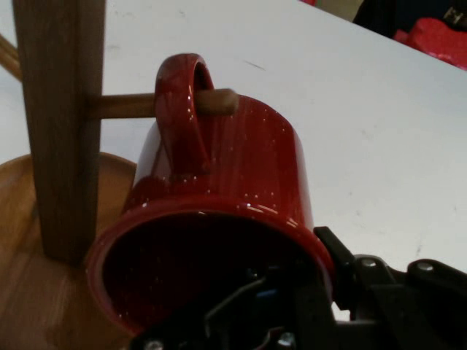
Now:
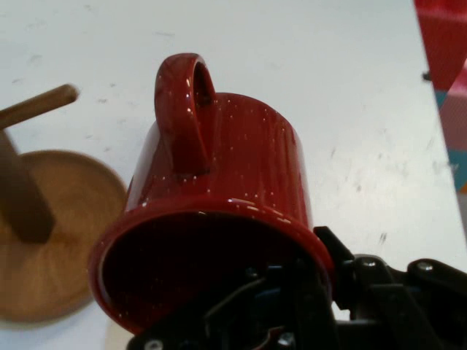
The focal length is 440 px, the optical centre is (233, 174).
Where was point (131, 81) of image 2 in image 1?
hidden
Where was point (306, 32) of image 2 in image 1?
[400, 108]
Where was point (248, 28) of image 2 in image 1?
[340, 86]
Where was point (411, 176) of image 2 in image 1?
out of view
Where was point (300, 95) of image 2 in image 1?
[388, 174]
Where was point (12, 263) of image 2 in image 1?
[30, 278]
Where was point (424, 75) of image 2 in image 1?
out of view
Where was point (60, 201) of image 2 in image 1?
[106, 217]
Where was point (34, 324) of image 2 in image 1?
out of view
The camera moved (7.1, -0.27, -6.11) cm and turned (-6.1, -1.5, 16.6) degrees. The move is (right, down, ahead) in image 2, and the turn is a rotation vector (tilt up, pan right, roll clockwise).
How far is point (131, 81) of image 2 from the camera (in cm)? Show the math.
In image 1: hidden, so can't triangulate
Depth by eye ≈ 46.2 cm
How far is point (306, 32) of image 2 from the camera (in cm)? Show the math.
In image 1: (400, 108)
Lens distortion: small
Corrected for the turn = (400, 108) rotated by (6.1, 1.5, -16.6) degrees = (384, 10)
Shift in x = 384 - 306 = 78 px
Pixels from centre = 384 - 233 = 151 px
Depth = (focal length * move right - pixels from centre * move ahead) / shift = (440 * 7.1 - 151 * (-6.11)) / 78 = (3124 - (-922.61)) / 78 = 4046.61 / 78 = 51.9 cm
